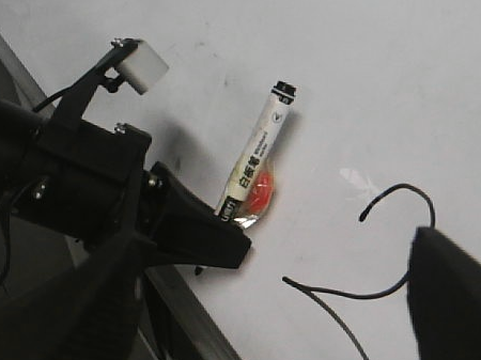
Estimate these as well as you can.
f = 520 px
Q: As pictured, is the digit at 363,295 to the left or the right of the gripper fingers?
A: right
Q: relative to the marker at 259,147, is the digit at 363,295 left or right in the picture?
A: right
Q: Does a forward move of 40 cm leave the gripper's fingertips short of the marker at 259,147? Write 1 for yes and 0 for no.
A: 0
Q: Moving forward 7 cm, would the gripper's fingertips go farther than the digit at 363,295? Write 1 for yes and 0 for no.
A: 0
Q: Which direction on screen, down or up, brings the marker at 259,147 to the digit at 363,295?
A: down
